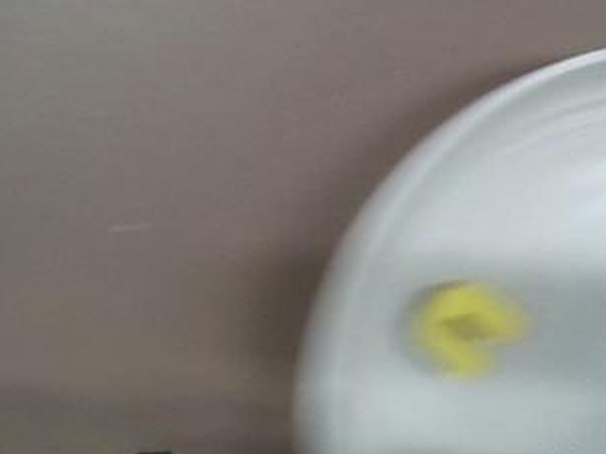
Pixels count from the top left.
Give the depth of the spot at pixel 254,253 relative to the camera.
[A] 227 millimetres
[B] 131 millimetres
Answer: A
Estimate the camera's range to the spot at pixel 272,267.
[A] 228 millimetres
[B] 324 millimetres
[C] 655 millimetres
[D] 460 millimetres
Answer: A
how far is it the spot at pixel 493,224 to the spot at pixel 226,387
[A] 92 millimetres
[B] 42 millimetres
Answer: A
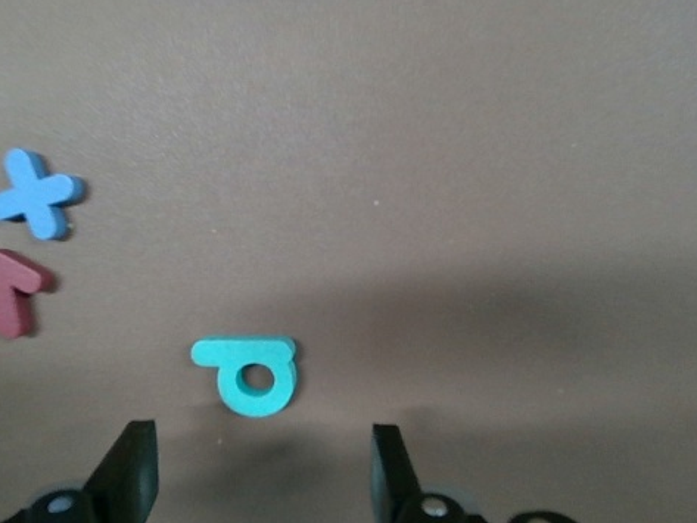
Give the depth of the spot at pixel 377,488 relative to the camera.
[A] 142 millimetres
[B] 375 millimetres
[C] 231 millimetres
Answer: A
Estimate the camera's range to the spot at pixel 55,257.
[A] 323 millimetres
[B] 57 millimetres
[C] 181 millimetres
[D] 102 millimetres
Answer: C
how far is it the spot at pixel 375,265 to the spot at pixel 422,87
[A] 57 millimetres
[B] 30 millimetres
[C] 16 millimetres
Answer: A
